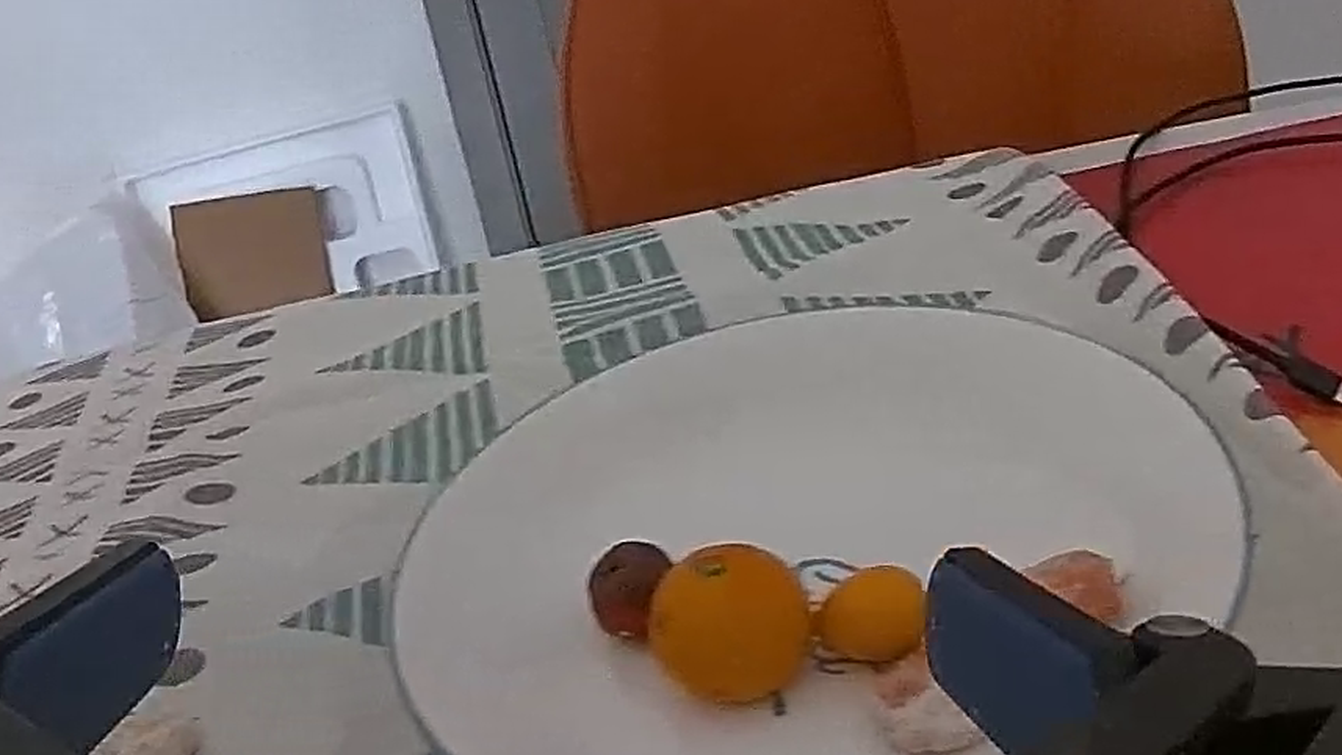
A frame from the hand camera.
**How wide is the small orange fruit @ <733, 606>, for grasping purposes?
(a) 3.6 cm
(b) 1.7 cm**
(a) 3.6 cm

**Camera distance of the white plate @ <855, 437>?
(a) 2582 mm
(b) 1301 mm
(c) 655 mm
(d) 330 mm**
(d) 330 mm

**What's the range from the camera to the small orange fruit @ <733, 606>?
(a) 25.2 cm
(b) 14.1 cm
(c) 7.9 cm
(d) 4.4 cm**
(a) 25.2 cm

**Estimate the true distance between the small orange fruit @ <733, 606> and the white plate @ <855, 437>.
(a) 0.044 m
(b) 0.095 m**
(b) 0.095 m

